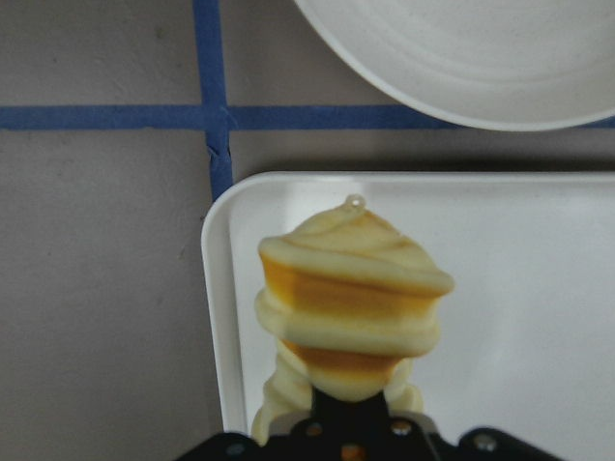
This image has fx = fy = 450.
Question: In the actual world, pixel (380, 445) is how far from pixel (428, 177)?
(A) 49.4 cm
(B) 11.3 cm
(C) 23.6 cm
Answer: B

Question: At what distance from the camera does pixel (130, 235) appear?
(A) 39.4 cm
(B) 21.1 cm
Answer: B

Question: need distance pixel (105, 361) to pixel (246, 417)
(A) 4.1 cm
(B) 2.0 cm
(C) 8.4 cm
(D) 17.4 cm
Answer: C

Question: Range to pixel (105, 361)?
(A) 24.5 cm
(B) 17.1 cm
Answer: A

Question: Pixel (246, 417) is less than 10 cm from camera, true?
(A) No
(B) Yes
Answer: A

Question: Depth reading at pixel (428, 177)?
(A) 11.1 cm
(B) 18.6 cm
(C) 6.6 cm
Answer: B

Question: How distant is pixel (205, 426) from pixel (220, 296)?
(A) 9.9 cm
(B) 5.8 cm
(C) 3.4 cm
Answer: A

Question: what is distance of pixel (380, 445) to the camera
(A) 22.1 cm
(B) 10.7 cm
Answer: B

